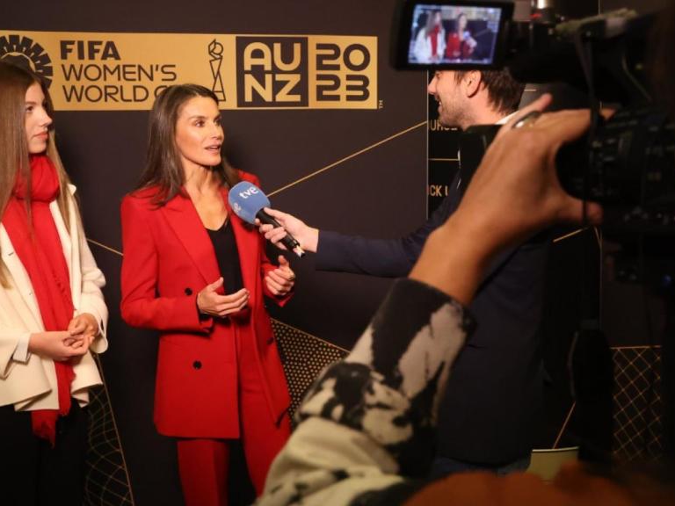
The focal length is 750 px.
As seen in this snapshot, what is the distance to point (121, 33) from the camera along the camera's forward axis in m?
2.92

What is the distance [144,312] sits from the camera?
2411 mm

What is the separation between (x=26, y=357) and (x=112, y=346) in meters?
1.00

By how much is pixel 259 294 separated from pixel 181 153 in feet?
1.82

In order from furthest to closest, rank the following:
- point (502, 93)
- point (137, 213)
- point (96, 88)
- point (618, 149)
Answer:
1. point (96, 88)
2. point (137, 213)
3. point (502, 93)
4. point (618, 149)

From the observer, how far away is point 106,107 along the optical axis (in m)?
2.95

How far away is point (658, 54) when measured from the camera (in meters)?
0.54

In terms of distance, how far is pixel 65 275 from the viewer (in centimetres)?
225

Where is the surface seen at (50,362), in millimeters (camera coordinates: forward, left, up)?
(2122, 824, -315)

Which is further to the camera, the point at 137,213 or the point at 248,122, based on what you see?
the point at 248,122

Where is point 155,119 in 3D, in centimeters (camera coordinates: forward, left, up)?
(256, 63, 46)

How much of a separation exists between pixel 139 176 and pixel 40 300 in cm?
95

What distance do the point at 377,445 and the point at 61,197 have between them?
6.38 ft

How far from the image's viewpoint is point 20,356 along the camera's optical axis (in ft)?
6.61

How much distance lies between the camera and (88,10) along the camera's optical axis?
2.87m

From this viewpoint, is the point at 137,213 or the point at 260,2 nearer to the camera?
the point at 137,213

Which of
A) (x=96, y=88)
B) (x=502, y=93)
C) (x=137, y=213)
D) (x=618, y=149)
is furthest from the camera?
(x=96, y=88)

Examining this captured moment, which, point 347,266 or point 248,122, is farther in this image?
point 248,122

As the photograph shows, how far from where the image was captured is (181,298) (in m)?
2.42

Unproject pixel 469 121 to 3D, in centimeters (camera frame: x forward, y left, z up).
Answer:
(212, -37, 37)

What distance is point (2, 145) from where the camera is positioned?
6.89 feet

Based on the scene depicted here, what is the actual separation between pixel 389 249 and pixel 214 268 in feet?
2.03

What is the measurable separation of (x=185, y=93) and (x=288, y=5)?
2.77 ft
